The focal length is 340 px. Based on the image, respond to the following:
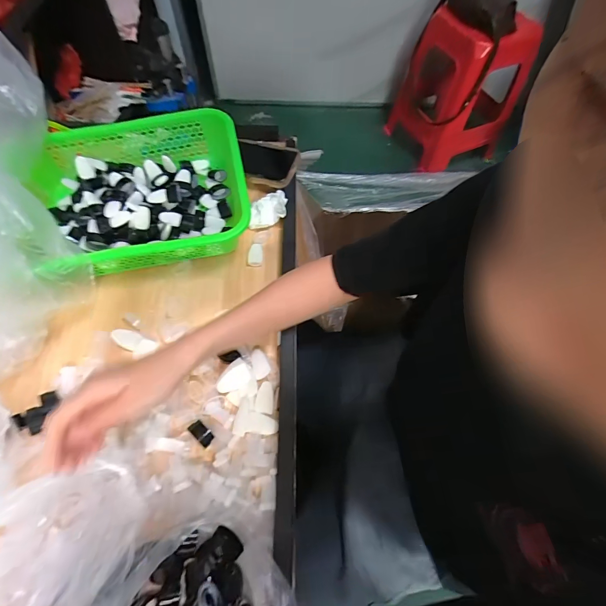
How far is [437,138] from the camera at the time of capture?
1.407 meters

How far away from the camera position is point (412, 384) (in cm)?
48.1

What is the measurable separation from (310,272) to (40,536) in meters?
0.409

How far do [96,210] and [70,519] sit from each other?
1.343 feet

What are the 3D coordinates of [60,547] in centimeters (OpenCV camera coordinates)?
(-24.8, 25.0, 35.1)

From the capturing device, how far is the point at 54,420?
0.295 metres

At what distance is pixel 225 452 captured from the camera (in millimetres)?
413

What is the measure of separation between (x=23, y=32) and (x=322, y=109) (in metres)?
1.357

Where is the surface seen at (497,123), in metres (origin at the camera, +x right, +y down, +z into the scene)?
(0.845, -0.779, 1.490)

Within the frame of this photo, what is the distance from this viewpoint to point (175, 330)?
488 millimetres

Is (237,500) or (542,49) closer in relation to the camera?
(237,500)

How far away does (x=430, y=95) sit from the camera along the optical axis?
1654 mm

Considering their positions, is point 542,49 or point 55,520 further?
point 542,49

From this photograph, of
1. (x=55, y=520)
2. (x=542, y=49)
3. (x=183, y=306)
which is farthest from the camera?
(x=542, y=49)

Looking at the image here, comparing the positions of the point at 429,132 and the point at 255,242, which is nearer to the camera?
the point at 255,242

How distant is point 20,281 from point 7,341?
8.5 cm

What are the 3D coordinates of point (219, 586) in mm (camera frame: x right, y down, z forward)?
(-83, 282, 341)

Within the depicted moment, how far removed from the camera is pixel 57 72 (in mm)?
1182

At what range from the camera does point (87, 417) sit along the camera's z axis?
299 millimetres

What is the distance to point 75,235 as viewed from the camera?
0.519 metres

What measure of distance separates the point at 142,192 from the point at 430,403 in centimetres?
53.7

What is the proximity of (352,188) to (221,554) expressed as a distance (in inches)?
26.40

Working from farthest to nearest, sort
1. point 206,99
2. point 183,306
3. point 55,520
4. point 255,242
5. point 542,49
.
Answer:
point 206,99 > point 542,49 > point 255,242 > point 183,306 > point 55,520
